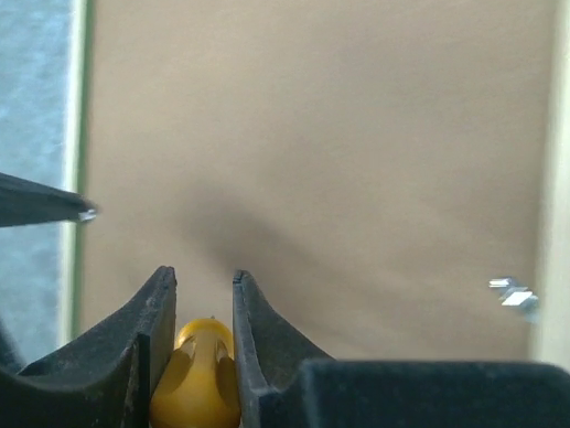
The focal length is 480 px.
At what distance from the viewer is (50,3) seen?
0.408 m

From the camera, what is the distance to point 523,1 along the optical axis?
0.205 meters

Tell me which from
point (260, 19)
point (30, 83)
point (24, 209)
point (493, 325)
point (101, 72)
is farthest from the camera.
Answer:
point (30, 83)

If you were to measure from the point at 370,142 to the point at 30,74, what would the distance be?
0.354m

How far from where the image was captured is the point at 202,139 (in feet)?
0.964

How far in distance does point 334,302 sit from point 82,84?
0.264 m

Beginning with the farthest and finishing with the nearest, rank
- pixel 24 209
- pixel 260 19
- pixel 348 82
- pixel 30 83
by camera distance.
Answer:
pixel 30 83 > pixel 260 19 > pixel 348 82 > pixel 24 209

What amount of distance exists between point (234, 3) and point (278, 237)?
0.464ft

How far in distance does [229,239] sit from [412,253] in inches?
4.16

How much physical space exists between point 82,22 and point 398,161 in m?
0.286

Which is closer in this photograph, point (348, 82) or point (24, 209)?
point (24, 209)

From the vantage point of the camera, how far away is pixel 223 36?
0.287 metres

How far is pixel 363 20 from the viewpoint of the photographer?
0.240 metres

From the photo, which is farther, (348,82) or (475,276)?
(348,82)

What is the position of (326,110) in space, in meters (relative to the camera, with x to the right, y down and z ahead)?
(0.020, -0.052, 0.249)

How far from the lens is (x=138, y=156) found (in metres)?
0.325

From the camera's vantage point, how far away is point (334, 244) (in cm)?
24.5

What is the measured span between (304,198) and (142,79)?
0.510 feet

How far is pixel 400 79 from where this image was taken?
0.230 m

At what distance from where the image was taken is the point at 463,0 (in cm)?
21.6

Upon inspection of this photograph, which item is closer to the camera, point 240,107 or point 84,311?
point 240,107

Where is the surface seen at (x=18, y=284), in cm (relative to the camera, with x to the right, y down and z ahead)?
(-26.1, 6.9, 43.7)

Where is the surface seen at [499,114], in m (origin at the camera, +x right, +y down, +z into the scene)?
(0.087, -0.041, 0.209)
